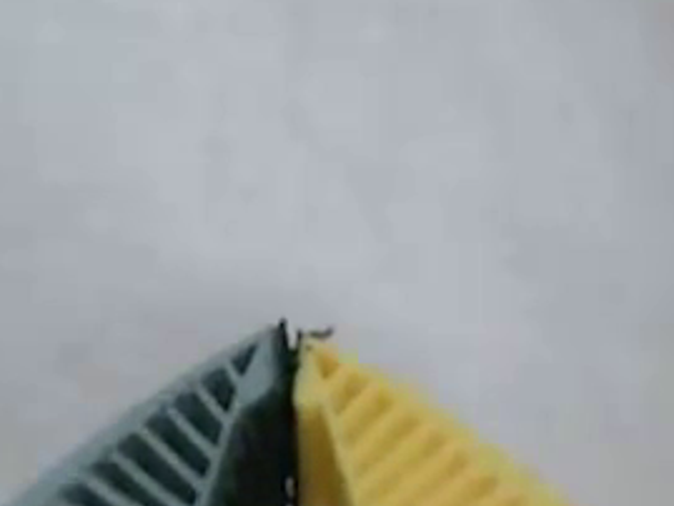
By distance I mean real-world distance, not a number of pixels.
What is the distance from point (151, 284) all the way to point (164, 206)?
0.038 feet

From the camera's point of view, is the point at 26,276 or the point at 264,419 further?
the point at 26,276

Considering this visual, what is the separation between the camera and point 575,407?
145 mm

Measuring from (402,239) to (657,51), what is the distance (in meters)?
0.043

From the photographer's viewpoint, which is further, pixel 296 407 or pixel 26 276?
pixel 26 276

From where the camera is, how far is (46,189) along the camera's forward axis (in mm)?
177

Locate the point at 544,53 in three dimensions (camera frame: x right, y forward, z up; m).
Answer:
(0.029, 0.153, 0.027)

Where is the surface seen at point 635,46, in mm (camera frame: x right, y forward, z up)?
(40, 149, 28)

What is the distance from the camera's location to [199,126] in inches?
6.67

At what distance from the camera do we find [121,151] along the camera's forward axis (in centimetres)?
17.3

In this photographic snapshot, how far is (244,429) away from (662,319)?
0.059m

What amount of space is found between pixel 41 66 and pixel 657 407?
0.108m

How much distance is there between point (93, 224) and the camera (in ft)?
0.567

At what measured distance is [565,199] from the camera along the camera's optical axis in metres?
0.149

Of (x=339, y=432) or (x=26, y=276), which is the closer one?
(x=339, y=432)

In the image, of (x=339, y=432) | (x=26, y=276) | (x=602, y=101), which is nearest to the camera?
(x=339, y=432)

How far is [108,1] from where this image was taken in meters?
0.179

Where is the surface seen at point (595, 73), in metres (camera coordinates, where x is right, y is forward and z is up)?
(0.035, 0.150, 0.024)

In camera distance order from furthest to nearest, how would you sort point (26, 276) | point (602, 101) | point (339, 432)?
point (26, 276) > point (602, 101) > point (339, 432)

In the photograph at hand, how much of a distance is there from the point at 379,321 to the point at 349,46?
0.041 metres

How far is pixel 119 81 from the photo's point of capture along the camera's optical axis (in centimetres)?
17.6

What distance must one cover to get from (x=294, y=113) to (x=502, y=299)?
41mm

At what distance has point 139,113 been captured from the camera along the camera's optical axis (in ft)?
0.569
